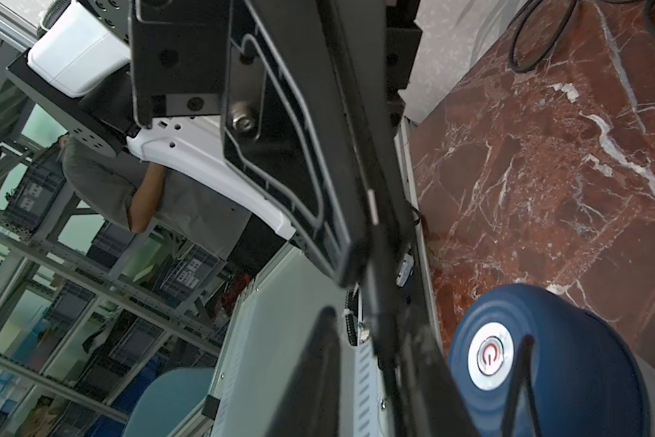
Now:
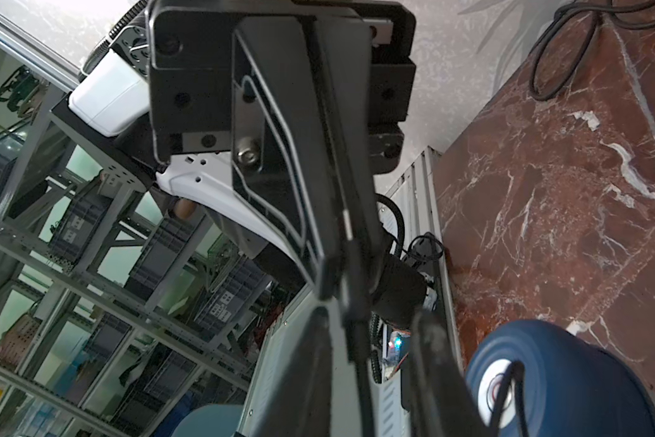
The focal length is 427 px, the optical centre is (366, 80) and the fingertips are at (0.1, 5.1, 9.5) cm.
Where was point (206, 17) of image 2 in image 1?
out of view
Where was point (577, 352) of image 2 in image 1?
[567, 315]
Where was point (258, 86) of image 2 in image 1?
[263, 46]
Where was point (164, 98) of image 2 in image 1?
[147, 56]
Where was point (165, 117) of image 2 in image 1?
[147, 76]
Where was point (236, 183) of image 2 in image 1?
[229, 151]
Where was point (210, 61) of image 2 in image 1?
[203, 15]
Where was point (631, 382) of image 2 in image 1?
[616, 343]
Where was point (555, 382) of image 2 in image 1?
[547, 344]
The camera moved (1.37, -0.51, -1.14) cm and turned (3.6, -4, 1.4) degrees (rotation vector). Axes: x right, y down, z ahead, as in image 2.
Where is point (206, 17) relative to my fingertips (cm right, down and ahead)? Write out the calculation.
Match in image 1: out of view, so can't triangulate
Estimated depth ≈ 13.6 cm
Right of the camera = (x − centre x) × depth / focal length = (206 − 366) × 13.6 / 427 = -5.1 cm
Down from the camera = (y − centre y) × depth / focal length = (17 − 80) × 13.6 / 427 = -2.0 cm
Offset = (right, down, depth) − fingertips = (-5.1, -2.0, 13.6) − (0.1, 5.1, 9.5) = (-5.2, -7.1, 4.1) cm
Is that point where the fingertips would close? no
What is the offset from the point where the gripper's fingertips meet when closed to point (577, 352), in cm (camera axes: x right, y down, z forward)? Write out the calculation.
Match in image 1: (567, 315)
Lens distortion: small
With the camera's turn undone = (567, 315) rotated by (-3.6, 4, -1.4) degrees = (620, 355)
Shift in x = 620 − 577 = 43 px
Pixels from centre = 620 − 366 = 254 px
Depth = (focal length × move right − pixels from centre × move ahead) / shift = (427 × 1.37 − 254 × (-1.14)) / 43 = (584.99 − (-289.56)) / 43 = 874.55 / 43 = 20.3 cm
Right of the camera ≈ 10.1 cm
Down from the camera ≈ 12.1 cm
Offset = (right, down, depth) − fingertips = (10.1, 12.1, 20.3) − (0.1, 5.1, 9.5) = (10.0, 7.0, 10.8) cm
Is that point where the fingertips would close? no
